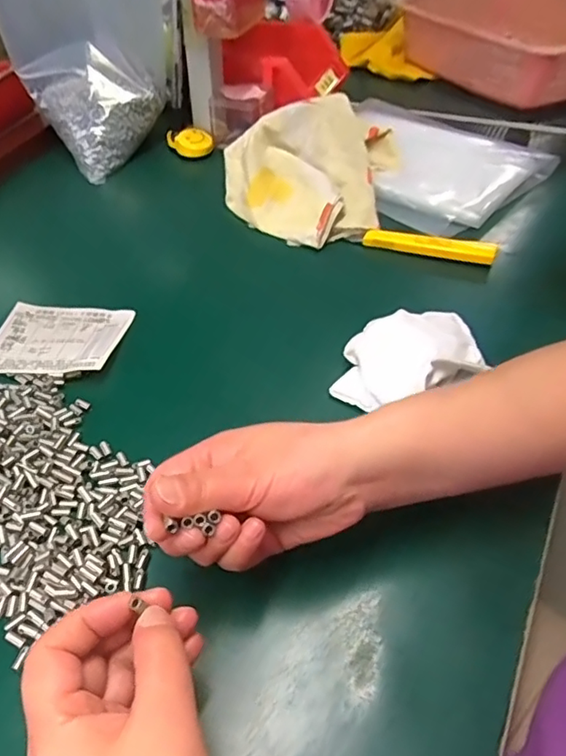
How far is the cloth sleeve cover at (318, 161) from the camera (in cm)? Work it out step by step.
Edge pixels: (223, 157), (394, 157)
Physical size ≈ 16.7 cm
Size in pixels = 394 − 223 = 171 px
Focal length ≈ 570 px
Distance = focal length × physical size / size in pixels = 570 × 16.7 / 171 = 55.7 cm
